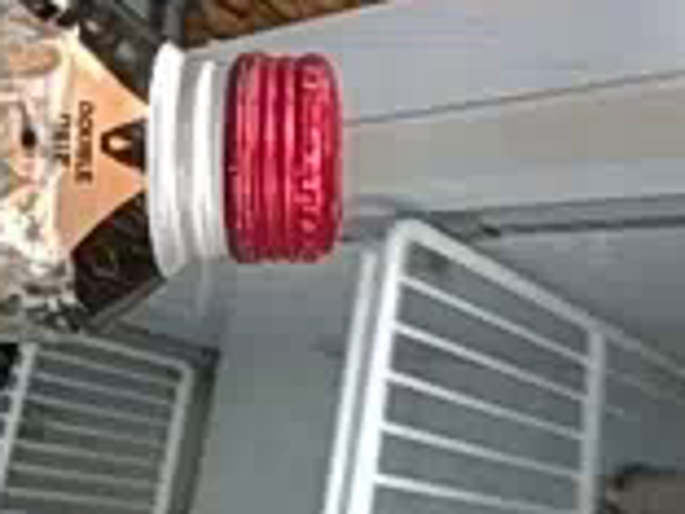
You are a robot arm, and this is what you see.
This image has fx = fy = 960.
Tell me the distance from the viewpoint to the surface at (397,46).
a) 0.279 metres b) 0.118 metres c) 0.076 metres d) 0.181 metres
a
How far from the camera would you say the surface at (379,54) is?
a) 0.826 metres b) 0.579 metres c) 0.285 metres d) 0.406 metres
c
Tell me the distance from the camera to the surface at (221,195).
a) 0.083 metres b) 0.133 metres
b
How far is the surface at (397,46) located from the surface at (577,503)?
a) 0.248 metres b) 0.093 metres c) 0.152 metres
a
